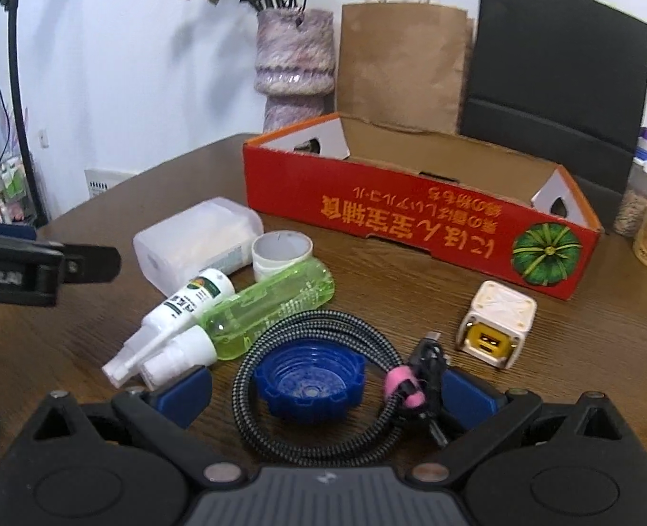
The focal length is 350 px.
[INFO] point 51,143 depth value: 1077 mm
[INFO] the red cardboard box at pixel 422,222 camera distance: 283 mm
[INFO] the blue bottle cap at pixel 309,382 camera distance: 157 mm
